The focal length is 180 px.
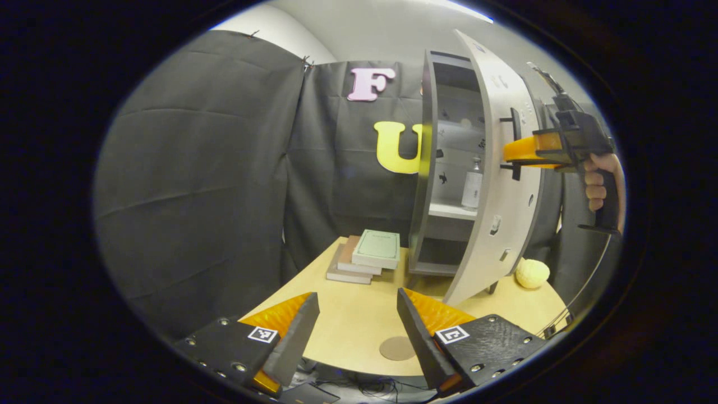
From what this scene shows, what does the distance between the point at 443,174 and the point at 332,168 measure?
60.5cm

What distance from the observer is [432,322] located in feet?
0.273

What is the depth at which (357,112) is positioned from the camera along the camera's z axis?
3.079ft

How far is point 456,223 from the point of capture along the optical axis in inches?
28.82

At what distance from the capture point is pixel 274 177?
931mm

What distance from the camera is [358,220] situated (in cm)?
104.1

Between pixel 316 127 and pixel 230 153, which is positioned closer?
pixel 230 153

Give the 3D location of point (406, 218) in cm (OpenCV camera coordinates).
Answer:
(27.7, 8.9, 97.4)

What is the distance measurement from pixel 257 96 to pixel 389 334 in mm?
1280

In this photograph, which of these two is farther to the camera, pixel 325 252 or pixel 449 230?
pixel 325 252

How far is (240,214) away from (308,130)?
0.669 m

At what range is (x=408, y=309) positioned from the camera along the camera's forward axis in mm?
106

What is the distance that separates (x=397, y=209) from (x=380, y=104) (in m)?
0.722

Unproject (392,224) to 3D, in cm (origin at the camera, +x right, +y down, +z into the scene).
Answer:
(20.0, 12.8, 100.6)

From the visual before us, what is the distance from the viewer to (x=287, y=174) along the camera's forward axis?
102.2 cm

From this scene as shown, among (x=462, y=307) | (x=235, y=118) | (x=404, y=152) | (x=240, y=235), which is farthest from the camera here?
(x=404, y=152)

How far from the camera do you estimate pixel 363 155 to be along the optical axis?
962mm

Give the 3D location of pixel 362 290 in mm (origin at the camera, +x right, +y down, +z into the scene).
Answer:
(18, 356, 581)

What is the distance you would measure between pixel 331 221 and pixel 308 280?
512 millimetres

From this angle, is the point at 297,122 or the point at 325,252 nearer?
the point at 325,252

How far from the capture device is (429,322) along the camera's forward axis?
8.5 cm

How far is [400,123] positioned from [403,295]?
99.2 centimetres

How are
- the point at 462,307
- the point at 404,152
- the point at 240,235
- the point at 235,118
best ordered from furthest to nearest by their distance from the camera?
the point at 404,152
the point at 240,235
the point at 235,118
the point at 462,307
